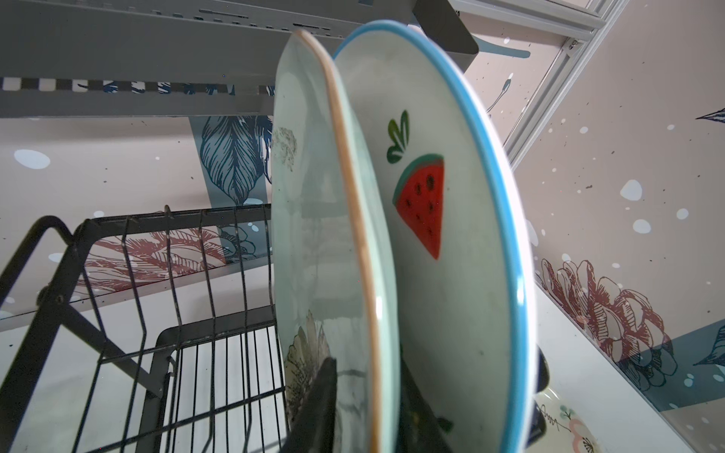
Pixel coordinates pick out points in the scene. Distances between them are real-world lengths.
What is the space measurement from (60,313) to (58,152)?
23.2 cm

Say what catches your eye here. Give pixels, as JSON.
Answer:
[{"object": "mint plate", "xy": [313, 235]}]

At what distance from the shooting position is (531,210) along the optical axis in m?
0.620

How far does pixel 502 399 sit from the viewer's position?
5.9 centimetres

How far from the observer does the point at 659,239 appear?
0.431m

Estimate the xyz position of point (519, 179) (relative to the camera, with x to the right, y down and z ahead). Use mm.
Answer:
(396, -96, 635)

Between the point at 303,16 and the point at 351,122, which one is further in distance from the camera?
the point at 303,16

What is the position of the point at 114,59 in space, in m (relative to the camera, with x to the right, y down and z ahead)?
(-0.127, -0.078, 0.131)

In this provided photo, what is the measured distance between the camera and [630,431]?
401 millimetres

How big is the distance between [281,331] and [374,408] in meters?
0.135

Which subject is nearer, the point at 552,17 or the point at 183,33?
the point at 183,33

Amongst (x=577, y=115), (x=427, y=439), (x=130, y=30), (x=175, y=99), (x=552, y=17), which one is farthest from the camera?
(x=577, y=115)

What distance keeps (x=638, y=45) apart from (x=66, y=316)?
76.4 cm

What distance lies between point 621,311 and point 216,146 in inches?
30.33

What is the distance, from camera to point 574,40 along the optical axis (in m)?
0.465

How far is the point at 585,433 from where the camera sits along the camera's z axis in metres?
0.367

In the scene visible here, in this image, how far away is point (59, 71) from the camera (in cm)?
12.7

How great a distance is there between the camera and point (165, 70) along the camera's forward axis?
144mm
